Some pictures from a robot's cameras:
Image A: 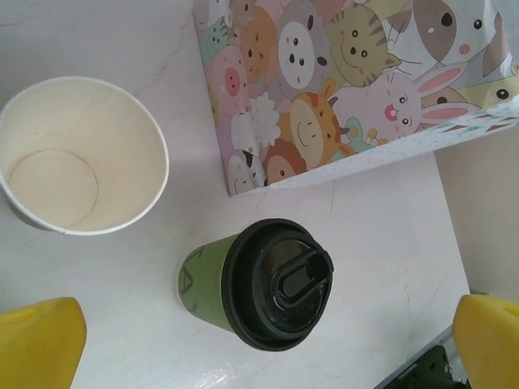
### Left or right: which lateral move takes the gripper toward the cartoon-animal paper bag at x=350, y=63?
right

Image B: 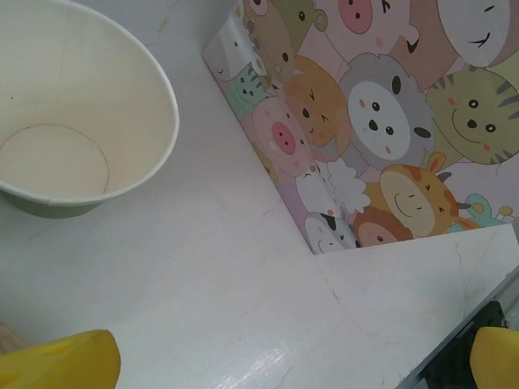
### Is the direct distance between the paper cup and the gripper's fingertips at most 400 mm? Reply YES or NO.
YES

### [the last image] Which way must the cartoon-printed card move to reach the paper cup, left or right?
left

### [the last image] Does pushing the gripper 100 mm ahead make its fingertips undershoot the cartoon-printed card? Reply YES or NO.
YES

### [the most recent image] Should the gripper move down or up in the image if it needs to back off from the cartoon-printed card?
down

